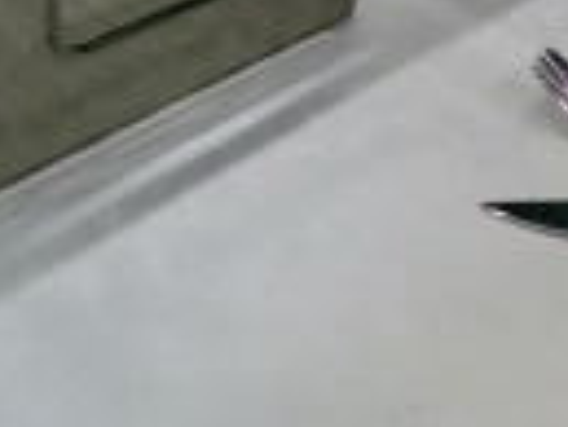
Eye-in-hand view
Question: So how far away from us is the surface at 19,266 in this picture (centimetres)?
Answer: Somewhere near 20.2 cm.

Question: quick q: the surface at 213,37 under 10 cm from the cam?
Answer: Nope.

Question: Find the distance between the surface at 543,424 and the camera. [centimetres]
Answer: Somewhere near 19.4 cm.

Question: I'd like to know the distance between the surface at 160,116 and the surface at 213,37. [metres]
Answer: Somewhere around 0.024 m.

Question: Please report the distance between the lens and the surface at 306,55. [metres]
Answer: Its depth is about 0.275 m.

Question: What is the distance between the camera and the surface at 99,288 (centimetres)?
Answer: Its depth is about 20.1 cm.

